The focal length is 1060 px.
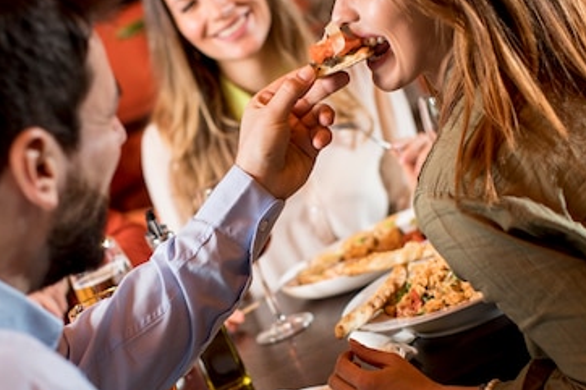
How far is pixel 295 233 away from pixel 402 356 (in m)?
1.50

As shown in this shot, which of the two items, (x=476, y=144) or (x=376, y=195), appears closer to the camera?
(x=476, y=144)

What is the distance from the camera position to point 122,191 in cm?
456

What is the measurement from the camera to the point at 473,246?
4.52ft

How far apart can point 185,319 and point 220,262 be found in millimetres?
103

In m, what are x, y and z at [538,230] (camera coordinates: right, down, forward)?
(0.31, 0.05, 1.36)

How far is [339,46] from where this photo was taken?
1.74m

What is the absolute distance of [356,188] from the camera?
10.1 feet

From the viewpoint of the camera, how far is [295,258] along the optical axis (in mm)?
3136

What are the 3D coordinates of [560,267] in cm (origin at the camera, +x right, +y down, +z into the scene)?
(34, 9, 135)

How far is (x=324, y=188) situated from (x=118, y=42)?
2509mm

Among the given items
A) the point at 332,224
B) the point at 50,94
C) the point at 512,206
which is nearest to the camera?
the point at 50,94

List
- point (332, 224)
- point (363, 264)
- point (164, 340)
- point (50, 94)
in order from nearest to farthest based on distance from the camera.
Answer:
1. point (50, 94)
2. point (164, 340)
3. point (363, 264)
4. point (332, 224)

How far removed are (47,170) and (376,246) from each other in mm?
1201

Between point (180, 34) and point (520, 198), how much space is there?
6.85 ft

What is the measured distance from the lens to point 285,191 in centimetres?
170

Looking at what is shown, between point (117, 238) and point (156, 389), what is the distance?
168cm

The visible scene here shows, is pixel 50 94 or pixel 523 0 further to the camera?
pixel 523 0

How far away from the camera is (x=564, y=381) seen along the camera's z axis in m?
1.44

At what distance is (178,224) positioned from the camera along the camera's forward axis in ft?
10.7

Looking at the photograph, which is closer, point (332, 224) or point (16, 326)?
point (16, 326)

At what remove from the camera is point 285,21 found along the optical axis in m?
3.32

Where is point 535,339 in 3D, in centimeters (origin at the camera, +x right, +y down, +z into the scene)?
(32, 19, 141)
